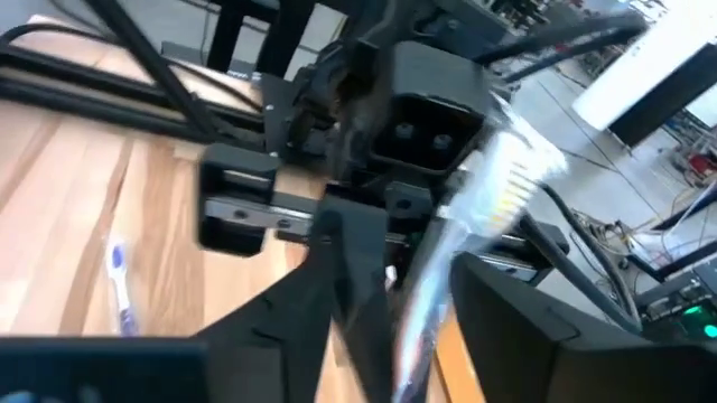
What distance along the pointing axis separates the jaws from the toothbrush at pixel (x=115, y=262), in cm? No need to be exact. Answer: 19cm
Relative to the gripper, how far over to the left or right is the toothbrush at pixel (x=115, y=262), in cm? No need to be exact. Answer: Left by 23cm
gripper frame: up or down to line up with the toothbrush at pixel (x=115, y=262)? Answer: Down
